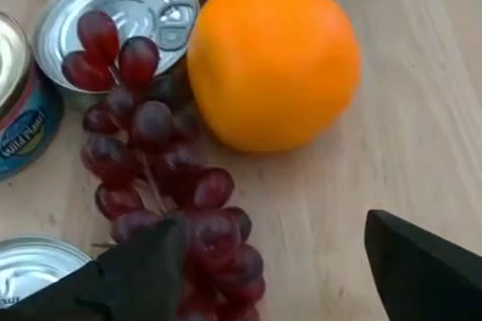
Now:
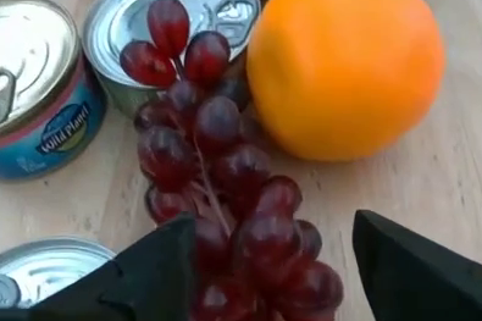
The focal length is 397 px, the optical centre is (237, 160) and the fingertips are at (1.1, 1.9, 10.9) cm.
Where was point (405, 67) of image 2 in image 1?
[325, 69]
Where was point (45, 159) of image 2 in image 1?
[7, 163]
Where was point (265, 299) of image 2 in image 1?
[208, 281]
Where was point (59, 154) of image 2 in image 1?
[19, 157]
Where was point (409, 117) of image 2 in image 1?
[331, 111]
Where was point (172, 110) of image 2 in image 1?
[112, 114]
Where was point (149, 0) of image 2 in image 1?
[97, 4]
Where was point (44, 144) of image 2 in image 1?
[4, 149]
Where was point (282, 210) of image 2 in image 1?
[215, 199]
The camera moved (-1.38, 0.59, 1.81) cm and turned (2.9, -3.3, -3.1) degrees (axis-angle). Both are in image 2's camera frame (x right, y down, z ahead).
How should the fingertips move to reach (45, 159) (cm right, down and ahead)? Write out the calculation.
In image 1: (7, 163)
Lens distortion: small
Corrected for the turn = (7, 163) rotated by (-2.9, 3.3, 3.1) degrees = (36, 171)
Shift in y = 171 - 159 = 12 px
Pixels from centre = 171 - 160 = 11 px
Depth = (focal length × move down - pixels from centre × move ahead) / shift = (397 × 0.59 - 11 × 1.81) / 12 = (234.23 - 19.91) / 12 = 214.32 / 12 = 17.9 cm
Right of the camera = (x - centre x) × depth / focal length = (45 - 237) × 17.9 / 397 = -8.7 cm
Down from the camera = (y - centre y) × depth / focal length = (159 - 160) × 17.9 / 397 = 0.0 cm
Offset = (right, down, depth) - fingertips = (-8.7, 0.0, 17.9) - (1.1, 1.9, 10.9) = (-9.8, -1.9, 7.0) cm
Is that point where the fingertips would close? no
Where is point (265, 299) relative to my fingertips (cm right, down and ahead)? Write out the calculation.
In image 1: (208, 281)
Lens distortion: small
Corrected for the turn = (208, 281) rotated by (-2.9, 3.3, 3.1) degrees = (223, 302)
Shift in x = 223 - 265 = -42 px
Pixels from centre = 223 - 237 = -14 px
Depth = (focal length × move right - pixels from centre × move ahead) / shift = (397 × (-1.38) - (-14) × 1.81) / (-42) = (-547.86 - (-25.34)) / (-42) = -522.52 / (-42) = 12.4 cm
Right of the camera = (x - centre x) × depth / focal length = (265 - 237) × 12.4 / 397 = 0.9 cm
Down from the camera = (y - centre y) × depth / focal length = (299 - 160) × 12.4 / 397 = 4.3 cm
Offset = (right, down, depth) - fingertips = (0.9, 4.3, 12.4) - (1.1, 1.9, 10.9) = (-0.2, 2.4, 1.5) cm
Is that point where the fingertips would close? no
